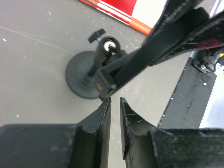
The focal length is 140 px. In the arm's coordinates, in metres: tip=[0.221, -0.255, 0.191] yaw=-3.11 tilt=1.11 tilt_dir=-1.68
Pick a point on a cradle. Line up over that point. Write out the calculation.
Cradle: pixel (105, 84)
Going straight down, the gripper lands at: (95, 108)
Gap right in the image ~ -0.016 m, after correcting for the viewing angle (in raw pixels, the point is right of the landing spot)
Gap up in the image ~ 0.013 m
Image right, in the arm's axes = (cos(yaw), sin(yaw)) = (cos(-3.11), sin(-3.11)) = (-1.000, -0.032)
Image up, in the arm's axes = (-sin(yaw), cos(yaw)) = (0.032, -1.000)
Move = gap right * image right + gap up * image up = -0.016 * (-1.000, -0.032) + 0.013 * (0.032, -1.000) = (0.016, -0.012) m
Goal = tip + move = (0.221, -0.255) + (0.016, -0.012) = (0.237, -0.267) m
Distance to move = sqrt(0.016**2 + (-0.012)**2) = 0.02000 m
Lined up before the move (within 0.02 m)? 0.02000 >= 0.02, so no
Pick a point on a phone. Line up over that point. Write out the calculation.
Phone: pixel (140, 59)
Going straight down, the gripper lands at: (95, 108)
Gap right in the image ~ 0.000 m
Gap up in the image ~ 0.022 m
Image right, in the arm's axes = (cos(yaw), sin(yaw)) = (cos(-3.11), sin(-3.11)) = (-1.000, -0.032)
Image up, in the arm's axes = (-sin(yaw), cos(yaw)) = (0.032, -1.000)
Move = gap right * image right + gap up * image up = 0.000 * (-1.000, -0.032) + 0.022 * (0.032, -1.000) = (0.001, -0.022) m
Goal = tip + move = (0.221, -0.255) + (0.001, -0.022) = (0.222, -0.277) m
Distance to move = sqrt(0.001**2 + (-0.022)**2) = 0.022 m
Lined up before the move (within 0.02 m)? 0.022 >= 0.02, so no
